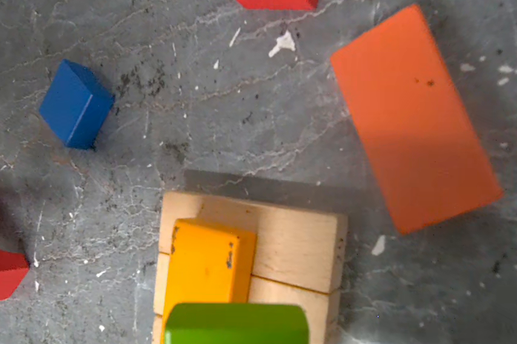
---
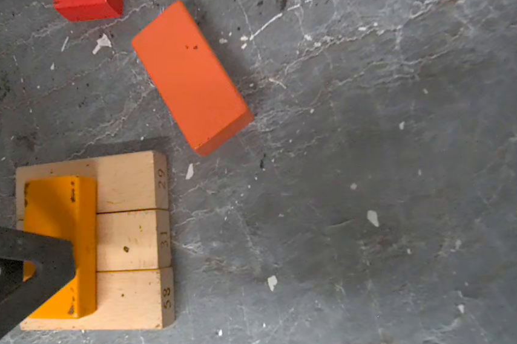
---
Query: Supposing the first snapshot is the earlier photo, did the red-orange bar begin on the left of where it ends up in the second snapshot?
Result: no
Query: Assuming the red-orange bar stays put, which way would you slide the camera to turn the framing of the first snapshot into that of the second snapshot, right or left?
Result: right
